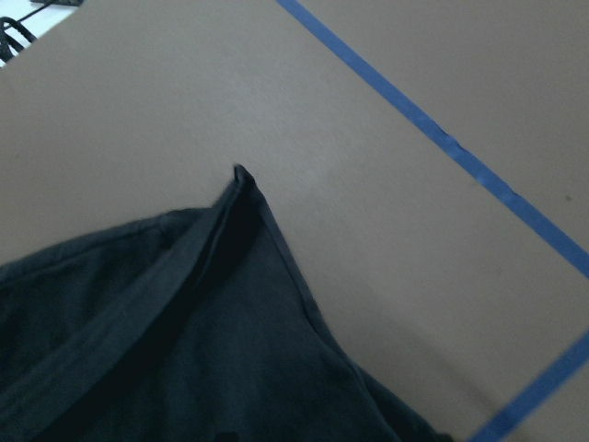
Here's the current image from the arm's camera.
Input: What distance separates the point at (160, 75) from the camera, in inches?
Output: 12
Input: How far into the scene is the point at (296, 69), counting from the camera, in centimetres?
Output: 28
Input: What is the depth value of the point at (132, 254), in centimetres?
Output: 26
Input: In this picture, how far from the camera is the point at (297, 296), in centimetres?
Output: 23
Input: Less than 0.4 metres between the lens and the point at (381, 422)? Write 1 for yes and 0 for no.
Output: 1
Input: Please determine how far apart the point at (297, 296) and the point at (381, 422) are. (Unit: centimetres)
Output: 7
